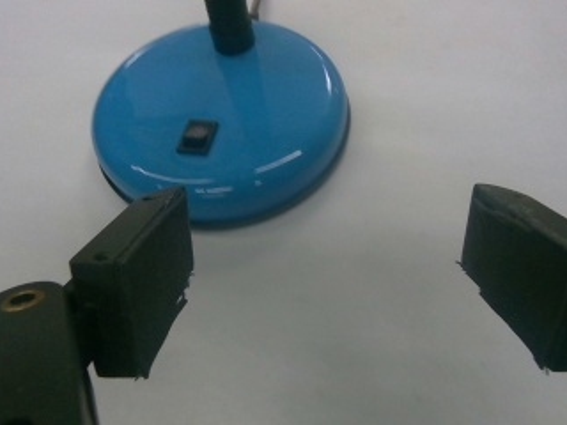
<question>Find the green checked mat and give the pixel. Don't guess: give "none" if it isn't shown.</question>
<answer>none</answer>
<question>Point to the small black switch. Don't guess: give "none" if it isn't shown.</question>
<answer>(x=197, y=135)</answer>
